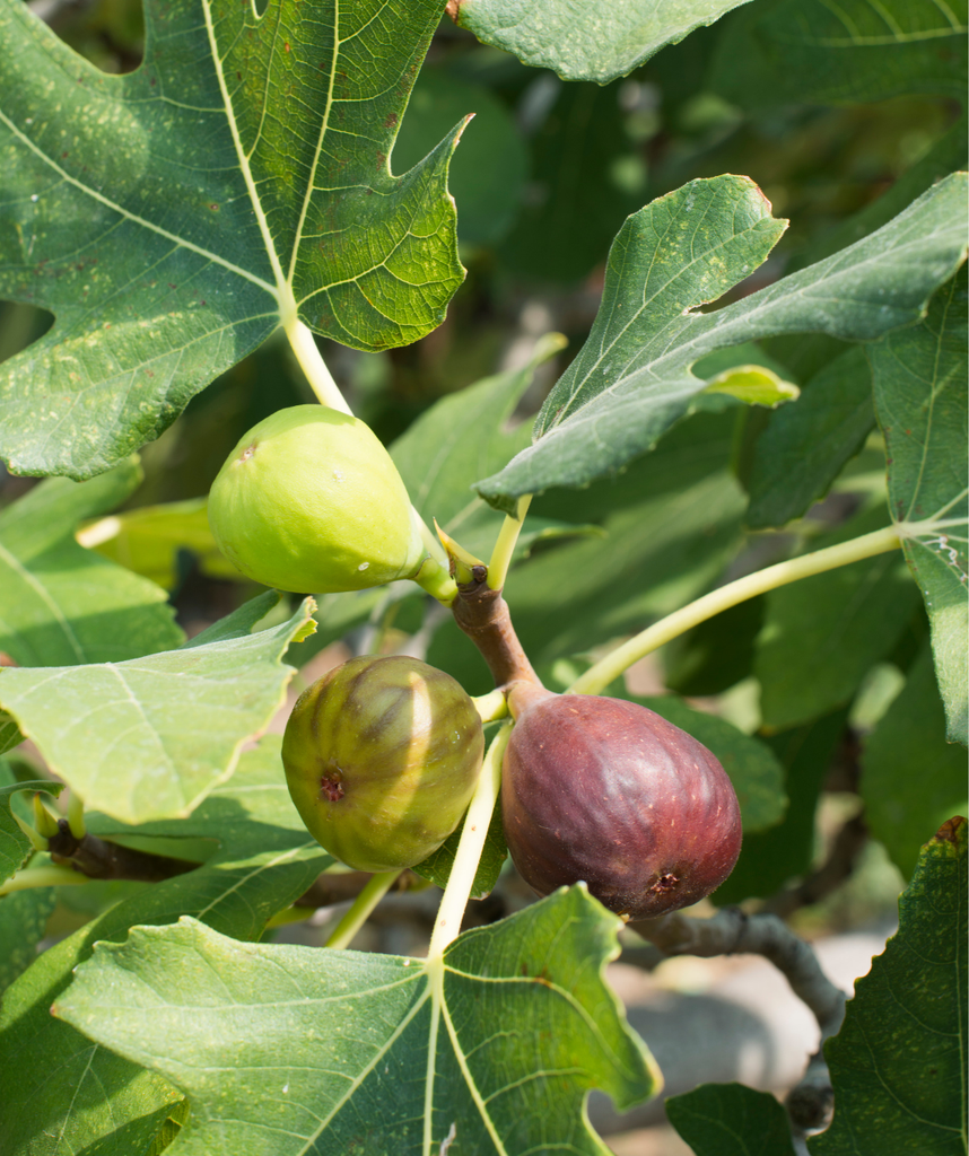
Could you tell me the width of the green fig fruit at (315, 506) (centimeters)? 3.6 centimeters.
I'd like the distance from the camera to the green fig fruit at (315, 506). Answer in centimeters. 29.1 centimeters.
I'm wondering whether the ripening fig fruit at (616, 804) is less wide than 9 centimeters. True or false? True.
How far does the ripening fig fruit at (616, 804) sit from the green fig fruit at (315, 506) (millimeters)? 81 millimeters.
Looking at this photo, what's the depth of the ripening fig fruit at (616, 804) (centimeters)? 29.6 centimeters.
